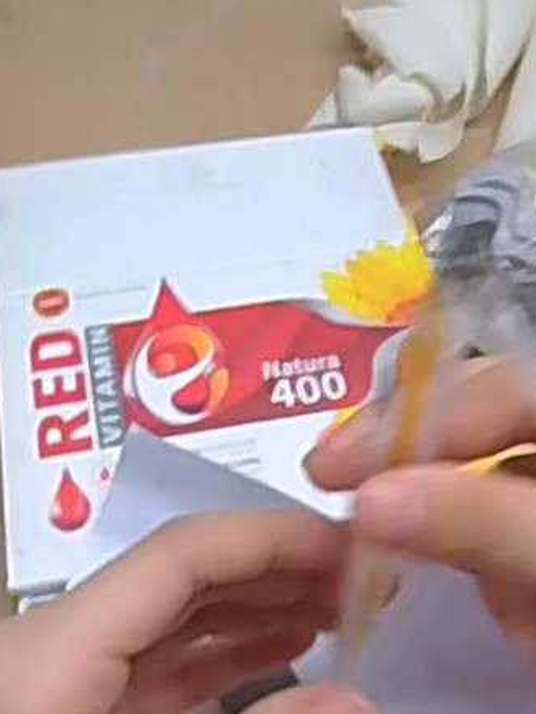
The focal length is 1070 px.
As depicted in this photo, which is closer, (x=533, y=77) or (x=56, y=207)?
(x=56, y=207)

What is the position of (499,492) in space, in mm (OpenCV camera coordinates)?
(44, 26, 207)

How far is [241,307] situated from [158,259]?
0.035m

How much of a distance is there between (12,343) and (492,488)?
205 mm

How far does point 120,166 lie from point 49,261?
51 millimetres

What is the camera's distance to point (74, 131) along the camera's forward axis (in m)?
0.494

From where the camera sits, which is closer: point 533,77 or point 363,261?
point 363,261

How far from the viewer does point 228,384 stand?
0.358m

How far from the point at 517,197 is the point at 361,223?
0.064 metres

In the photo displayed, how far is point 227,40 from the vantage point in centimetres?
51.7

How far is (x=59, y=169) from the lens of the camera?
404 millimetres

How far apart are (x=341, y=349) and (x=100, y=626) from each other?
16.6 centimetres

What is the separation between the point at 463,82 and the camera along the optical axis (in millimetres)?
471

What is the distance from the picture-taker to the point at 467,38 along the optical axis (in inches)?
18.71

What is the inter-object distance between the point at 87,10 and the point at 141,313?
0.225 metres

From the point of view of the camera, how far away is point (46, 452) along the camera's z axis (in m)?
0.342

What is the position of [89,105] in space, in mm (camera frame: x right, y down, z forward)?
(-85, -119, 501)

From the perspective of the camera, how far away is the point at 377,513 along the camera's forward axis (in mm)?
205

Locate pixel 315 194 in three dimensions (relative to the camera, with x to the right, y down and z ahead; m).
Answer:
(0.018, -0.062, 0.404)

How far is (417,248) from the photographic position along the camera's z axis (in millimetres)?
391
